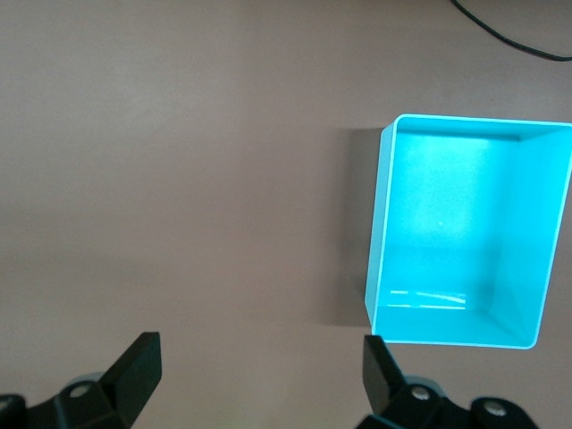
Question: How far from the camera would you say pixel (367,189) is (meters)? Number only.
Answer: 0.561

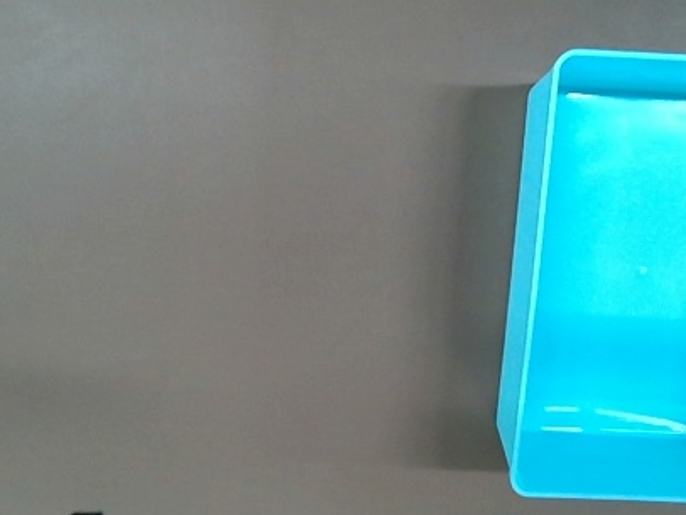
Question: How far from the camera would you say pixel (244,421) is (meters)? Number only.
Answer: 0.580

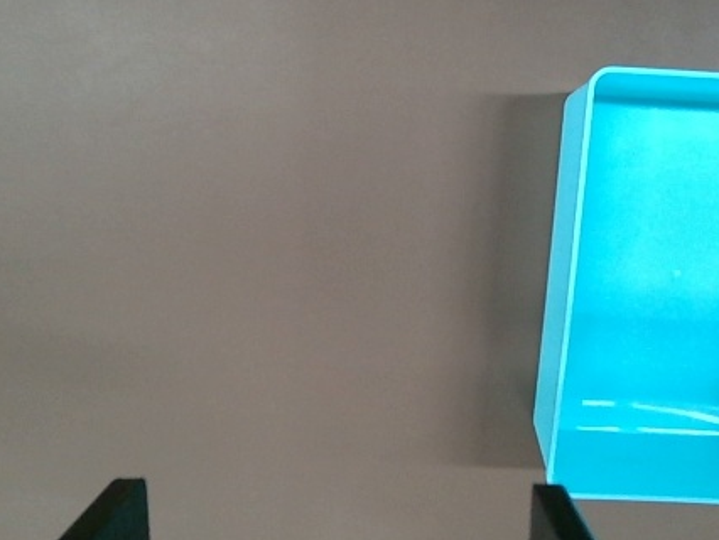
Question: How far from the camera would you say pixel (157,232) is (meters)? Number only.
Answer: 0.576

